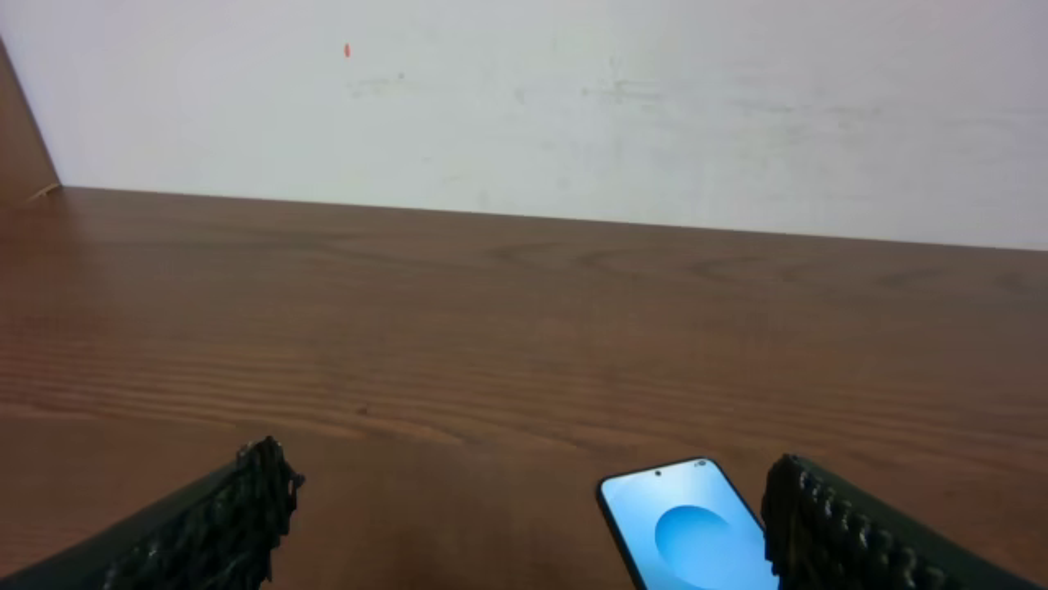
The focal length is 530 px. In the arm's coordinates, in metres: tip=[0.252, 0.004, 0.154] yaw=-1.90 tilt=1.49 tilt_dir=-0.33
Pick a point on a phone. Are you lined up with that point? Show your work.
Phone: at (678, 515)
Going straight down, the gripper lands: below the picture
Error right in the picture ≈ 0.089 m
Error up in the picture ≈ 0.115 m
Picture right, in the arm's axes = (cos(yaw), sin(yaw)) = (cos(-1.90), sin(-1.90)) = (-0.323, -0.946)
Picture up, in the arm's axes = (-sin(yaw), cos(yaw)) = (0.946, -0.323)
Move = error right × picture right + error up × picture up = 0.089 × (-0.323, -0.946) + 0.115 × (0.946, -0.323) = (0.080, -0.121) m
Target = tip + move = (0.252, 0.004) + (0.080, -0.121) = (0.332, -0.117) m
Distance to move = √(0.080² + (-0.121)²) = 0.145 m
Lined up (within 0.02 m)? 0.145 ≥ 0.02, so no
